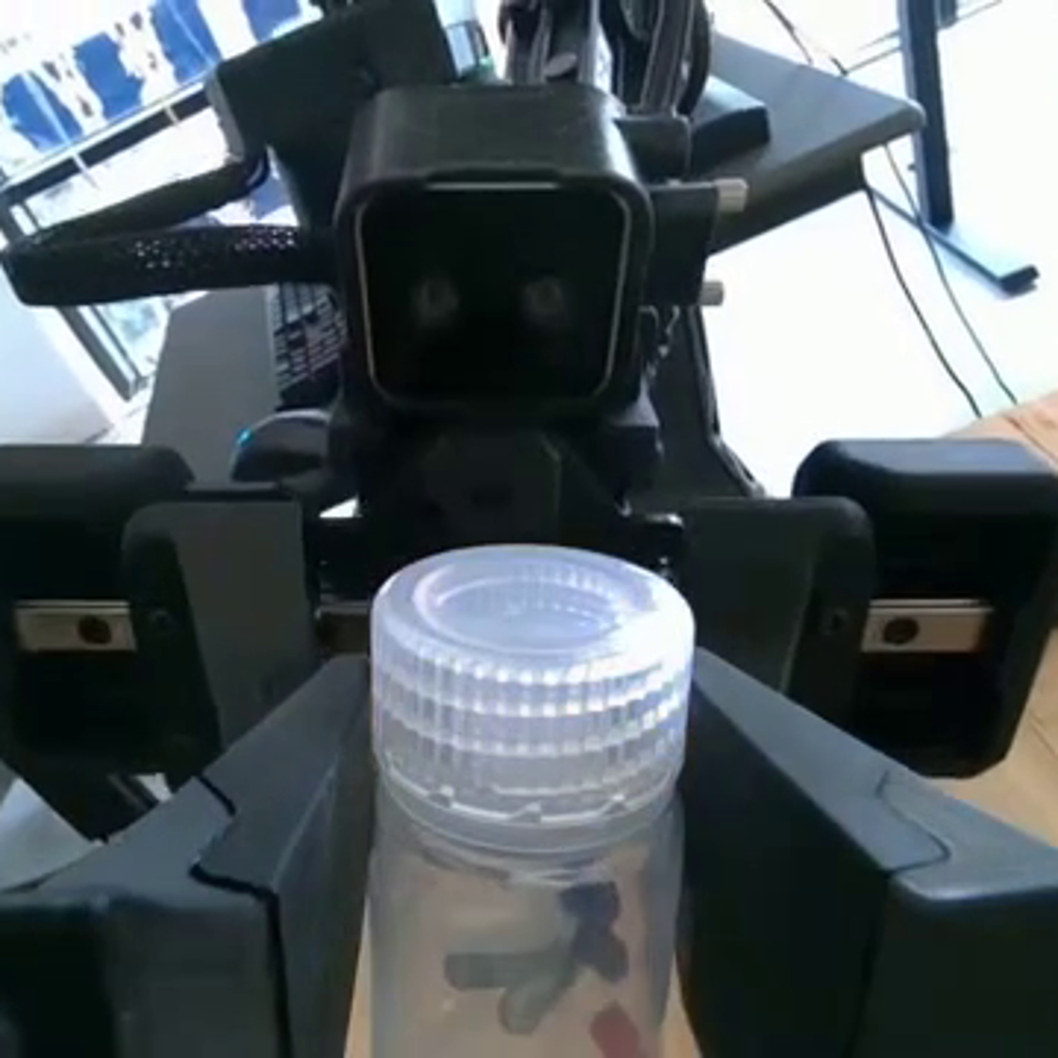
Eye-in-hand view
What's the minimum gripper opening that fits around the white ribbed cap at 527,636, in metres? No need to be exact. 0.03 m
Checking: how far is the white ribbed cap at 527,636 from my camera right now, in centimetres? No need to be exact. 9 cm
